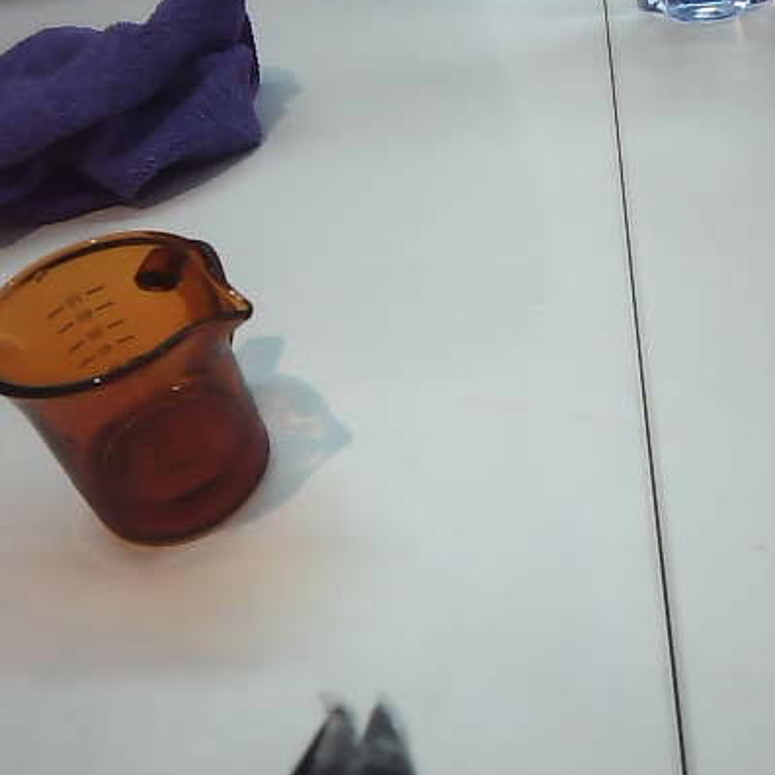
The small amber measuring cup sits 12.0 cm from the gripper's fingertips.
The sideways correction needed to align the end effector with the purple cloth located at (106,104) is 12.7 cm left.
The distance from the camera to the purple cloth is 34.2 cm.
